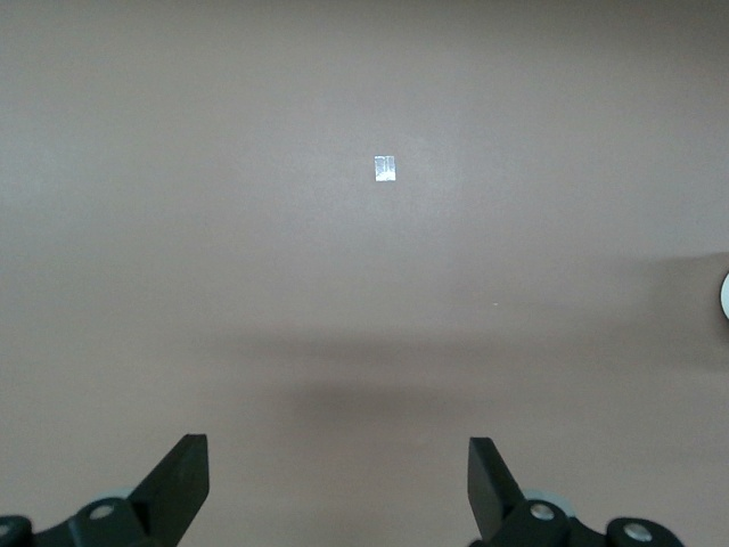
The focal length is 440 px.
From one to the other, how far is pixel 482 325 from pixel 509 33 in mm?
350

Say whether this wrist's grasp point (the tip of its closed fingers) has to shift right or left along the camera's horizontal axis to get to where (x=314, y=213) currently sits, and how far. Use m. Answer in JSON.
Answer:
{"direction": "left", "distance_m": 0.055}

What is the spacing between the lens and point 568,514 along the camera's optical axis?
0.578m

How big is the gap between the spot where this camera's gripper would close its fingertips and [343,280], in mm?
396

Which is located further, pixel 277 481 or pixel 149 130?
pixel 277 481

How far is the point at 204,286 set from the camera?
563 mm

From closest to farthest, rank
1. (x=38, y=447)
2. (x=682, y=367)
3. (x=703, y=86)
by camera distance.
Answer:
(x=703, y=86)
(x=682, y=367)
(x=38, y=447)

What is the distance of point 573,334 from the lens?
552mm

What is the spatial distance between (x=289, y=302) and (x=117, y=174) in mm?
269

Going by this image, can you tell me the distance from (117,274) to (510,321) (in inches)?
19.88

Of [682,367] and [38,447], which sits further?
[38,447]

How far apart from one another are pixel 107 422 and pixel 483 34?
0.687m

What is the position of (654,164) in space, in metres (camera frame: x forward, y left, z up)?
(0.527, -0.345, 0.137)

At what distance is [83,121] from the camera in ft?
1.786

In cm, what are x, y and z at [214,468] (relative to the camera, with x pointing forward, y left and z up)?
(58.8, 20.5, -25.5)

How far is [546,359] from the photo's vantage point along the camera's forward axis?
1.827 ft

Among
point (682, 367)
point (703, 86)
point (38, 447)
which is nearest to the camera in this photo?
point (703, 86)

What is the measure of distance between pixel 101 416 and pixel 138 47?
0.476 meters

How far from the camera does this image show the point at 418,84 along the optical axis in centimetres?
52.6

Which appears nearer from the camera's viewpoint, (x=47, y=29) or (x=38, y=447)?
(x=47, y=29)

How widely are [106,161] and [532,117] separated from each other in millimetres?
527

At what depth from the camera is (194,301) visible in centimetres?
56.5

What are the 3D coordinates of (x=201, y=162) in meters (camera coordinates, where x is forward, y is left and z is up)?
(0.545, 0.207, 0.144)

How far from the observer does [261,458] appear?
1.917 ft

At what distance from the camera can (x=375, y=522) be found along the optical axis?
586 mm

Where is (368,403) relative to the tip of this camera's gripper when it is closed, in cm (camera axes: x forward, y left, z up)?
(40.7, -1.1, -10.0)

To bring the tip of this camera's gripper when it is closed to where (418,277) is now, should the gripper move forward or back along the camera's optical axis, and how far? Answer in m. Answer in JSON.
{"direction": "forward", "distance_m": 0.387}
